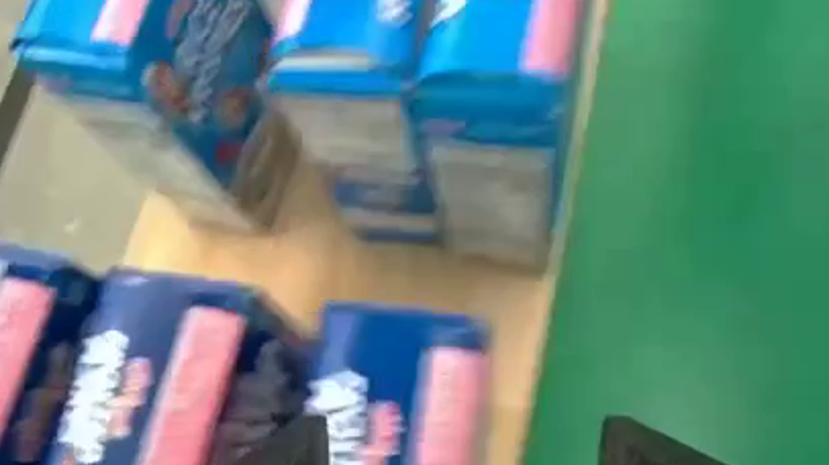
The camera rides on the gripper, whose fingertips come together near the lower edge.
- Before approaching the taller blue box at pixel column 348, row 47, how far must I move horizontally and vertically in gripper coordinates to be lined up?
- It's 0.025 m left and 0.065 m up in the gripper's frame.
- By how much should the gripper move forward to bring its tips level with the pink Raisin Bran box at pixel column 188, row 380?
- Close to 0.043 m.
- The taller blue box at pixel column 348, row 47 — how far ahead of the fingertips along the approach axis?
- 0.087 m along the approach axis.
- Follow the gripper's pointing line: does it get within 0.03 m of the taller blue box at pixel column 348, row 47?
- nope
